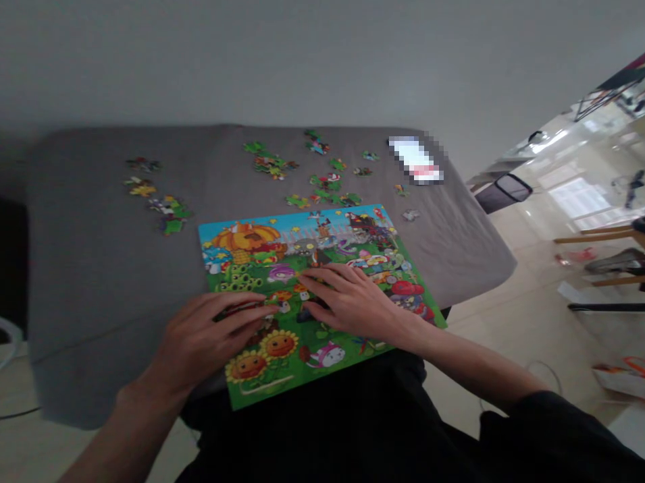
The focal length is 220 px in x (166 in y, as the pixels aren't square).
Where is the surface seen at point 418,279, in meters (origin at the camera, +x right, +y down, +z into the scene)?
(0.158, 0.082, 0.335)

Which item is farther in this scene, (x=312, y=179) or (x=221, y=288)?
(x=312, y=179)

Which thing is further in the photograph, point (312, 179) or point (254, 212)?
point (312, 179)

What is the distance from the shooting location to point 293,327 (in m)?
0.289

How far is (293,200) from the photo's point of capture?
0.376 m

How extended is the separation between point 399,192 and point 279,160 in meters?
0.234

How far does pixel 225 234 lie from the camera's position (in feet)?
1.099

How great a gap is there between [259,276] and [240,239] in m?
0.077

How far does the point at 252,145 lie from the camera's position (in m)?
0.409

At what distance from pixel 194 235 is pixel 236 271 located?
0.302 feet

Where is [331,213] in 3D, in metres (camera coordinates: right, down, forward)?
(0.017, -0.065, 0.374)

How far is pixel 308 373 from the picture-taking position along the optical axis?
10.42 inches

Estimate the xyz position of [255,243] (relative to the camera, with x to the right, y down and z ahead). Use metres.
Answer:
(-0.094, 0.003, 0.334)

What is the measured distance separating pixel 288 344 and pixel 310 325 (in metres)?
0.037

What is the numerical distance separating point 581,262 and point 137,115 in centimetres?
208.7

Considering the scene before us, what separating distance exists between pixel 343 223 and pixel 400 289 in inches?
6.80

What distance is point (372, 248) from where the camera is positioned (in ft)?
1.153

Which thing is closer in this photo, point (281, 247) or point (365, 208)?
point (281, 247)

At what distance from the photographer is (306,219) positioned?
1.194ft

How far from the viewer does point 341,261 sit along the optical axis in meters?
0.337

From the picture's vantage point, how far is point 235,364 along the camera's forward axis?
0.263 metres

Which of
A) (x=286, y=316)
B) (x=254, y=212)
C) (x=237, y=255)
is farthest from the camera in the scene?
(x=254, y=212)

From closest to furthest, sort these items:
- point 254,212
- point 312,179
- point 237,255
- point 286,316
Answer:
point 286,316
point 237,255
point 254,212
point 312,179
